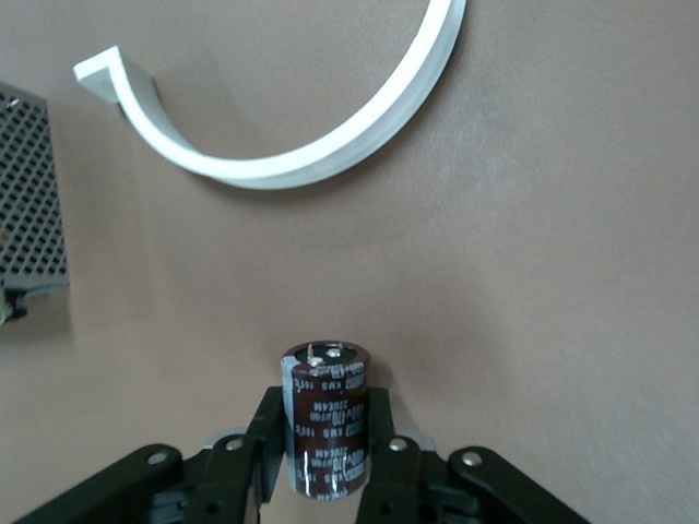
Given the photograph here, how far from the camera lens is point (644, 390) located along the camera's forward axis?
0.144 m

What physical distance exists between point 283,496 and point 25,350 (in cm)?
17.0

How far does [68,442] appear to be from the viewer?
0.225 meters

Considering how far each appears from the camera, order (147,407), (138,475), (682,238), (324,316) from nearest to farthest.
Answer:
1. (138,475)
2. (682,238)
3. (324,316)
4. (147,407)

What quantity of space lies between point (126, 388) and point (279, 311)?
0.096m

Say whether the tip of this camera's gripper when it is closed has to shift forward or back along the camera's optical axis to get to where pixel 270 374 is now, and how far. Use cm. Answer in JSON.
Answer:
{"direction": "forward", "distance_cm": 2.4}

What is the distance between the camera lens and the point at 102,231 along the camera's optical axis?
0.220 meters

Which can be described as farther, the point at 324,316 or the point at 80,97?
the point at 80,97

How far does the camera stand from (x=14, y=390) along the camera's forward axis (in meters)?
0.238

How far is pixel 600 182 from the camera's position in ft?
0.490

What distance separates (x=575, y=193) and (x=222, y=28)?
173 millimetres

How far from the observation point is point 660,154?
14.4 cm

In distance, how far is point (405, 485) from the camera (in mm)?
94

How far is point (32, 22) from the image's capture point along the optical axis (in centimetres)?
23.8

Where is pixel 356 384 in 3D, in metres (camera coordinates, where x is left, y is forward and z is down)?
(-0.001, 0.136, 0.038)

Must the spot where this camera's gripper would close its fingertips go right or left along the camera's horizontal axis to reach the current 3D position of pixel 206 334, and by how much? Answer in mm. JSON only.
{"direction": "left", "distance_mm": 58}

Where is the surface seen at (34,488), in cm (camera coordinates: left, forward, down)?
(17.5, 23.2, 12.2)

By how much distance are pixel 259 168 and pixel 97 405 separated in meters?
0.156

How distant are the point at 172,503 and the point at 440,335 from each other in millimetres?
105

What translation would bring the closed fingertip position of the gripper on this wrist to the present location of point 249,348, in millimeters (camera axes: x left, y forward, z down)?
(37, 27, -25)

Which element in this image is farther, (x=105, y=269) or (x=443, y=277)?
(x=105, y=269)

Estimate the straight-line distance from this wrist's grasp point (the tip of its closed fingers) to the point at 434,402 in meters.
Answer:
0.043

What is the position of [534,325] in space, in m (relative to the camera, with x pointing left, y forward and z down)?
(-0.067, 0.156, 0.022)

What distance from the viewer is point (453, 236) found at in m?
0.165

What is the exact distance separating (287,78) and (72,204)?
13.9 centimetres

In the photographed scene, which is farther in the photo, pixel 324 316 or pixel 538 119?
pixel 324 316

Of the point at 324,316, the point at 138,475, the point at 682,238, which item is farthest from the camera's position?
the point at 324,316
